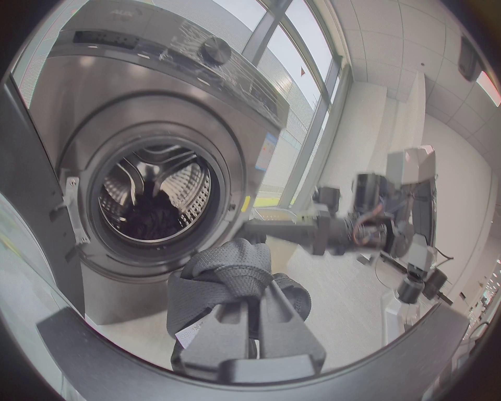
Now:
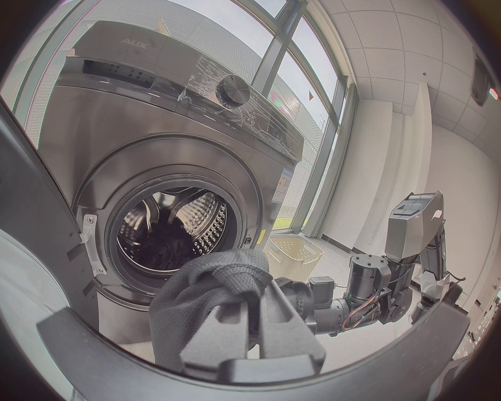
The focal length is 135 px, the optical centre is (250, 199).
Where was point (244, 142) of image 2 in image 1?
[226, 101]
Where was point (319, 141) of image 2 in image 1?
[310, 120]
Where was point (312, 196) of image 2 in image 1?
[301, 174]
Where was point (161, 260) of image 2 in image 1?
[146, 230]
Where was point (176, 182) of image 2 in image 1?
[156, 140]
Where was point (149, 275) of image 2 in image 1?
[134, 245]
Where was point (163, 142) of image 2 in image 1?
[143, 99]
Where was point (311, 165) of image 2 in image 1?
[300, 143]
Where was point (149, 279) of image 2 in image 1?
[134, 249]
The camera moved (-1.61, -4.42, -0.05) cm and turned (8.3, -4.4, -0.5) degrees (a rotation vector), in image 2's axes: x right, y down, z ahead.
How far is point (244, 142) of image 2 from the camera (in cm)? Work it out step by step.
Same point in image 1: (226, 101)
Lens distortion: too large to triangulate
Estimated depth ~ 26.4 cm
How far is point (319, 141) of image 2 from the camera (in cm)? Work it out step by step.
Same point in image 1: (310, 120)
Lens distortion: too large to triangulate
Estimated depth ~ 176.8 cm
